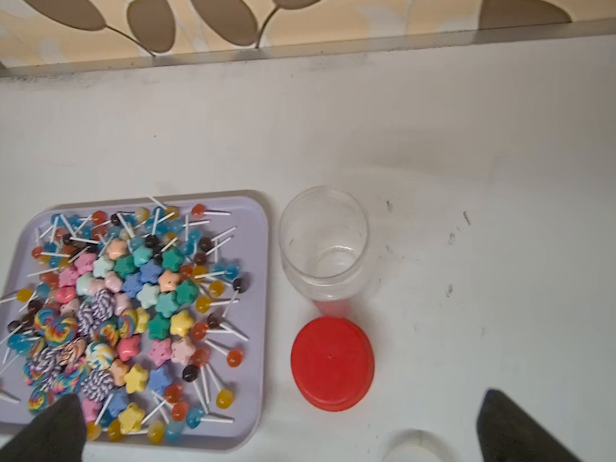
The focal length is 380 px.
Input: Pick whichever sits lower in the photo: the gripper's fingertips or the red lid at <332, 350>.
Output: the gripper's fingertips
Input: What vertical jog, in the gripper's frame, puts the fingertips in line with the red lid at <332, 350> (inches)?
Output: down by 6.2 inches
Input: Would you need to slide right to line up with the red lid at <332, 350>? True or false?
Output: true
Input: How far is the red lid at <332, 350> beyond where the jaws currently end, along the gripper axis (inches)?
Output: 6.6 inches
